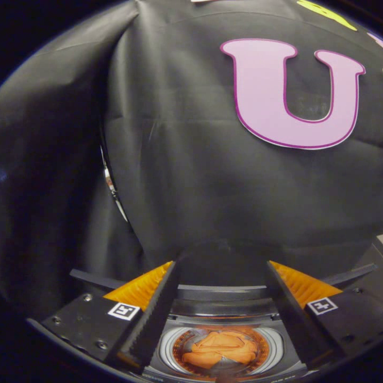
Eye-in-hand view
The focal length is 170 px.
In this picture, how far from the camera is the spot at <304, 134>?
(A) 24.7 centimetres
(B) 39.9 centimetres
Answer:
A
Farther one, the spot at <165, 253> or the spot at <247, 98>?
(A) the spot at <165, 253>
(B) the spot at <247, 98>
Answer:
A
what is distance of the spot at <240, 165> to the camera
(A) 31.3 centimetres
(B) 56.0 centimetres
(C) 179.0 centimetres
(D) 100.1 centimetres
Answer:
A
